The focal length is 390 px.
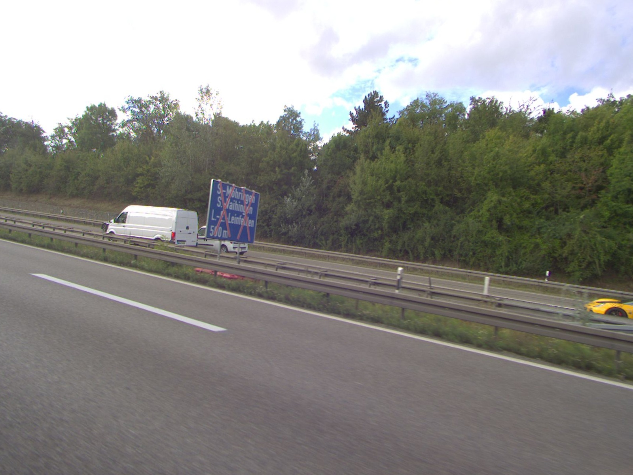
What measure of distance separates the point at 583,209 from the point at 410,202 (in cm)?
1207

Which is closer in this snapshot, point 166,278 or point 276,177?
point 166,278

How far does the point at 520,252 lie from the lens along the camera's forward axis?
27.9 metres

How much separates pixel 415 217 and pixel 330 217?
7.43 m

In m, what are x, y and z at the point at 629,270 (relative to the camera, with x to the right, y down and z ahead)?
(19.57, 2.03, 25.53)

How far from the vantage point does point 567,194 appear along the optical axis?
1123 inches

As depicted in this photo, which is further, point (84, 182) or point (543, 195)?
point (84, 182)

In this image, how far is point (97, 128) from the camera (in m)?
60.0

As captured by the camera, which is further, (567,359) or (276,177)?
(276,177)

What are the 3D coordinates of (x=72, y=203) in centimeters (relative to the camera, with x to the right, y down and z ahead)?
(-3138, -419, 4871)

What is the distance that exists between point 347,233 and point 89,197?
3662 cm

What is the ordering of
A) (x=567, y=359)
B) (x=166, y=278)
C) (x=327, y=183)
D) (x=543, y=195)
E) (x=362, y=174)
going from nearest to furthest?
(x=567, y=359), (x=166, y=278), (x=543, y=195), (x=362, y=174), (x=327, y=183)

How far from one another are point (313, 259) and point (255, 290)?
18.6 meters

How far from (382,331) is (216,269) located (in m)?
5.70

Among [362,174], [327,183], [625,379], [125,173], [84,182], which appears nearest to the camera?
[625,379]

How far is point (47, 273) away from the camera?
9.34 metres

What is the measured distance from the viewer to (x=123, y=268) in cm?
1271

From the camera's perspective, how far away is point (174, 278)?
12.1 meters

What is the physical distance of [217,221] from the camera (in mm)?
13614

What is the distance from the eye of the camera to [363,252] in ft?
105

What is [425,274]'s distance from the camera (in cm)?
2626

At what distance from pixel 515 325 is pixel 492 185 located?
24.4 meters

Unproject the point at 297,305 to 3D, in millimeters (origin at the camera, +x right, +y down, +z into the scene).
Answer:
(-503, 1705, 10061)
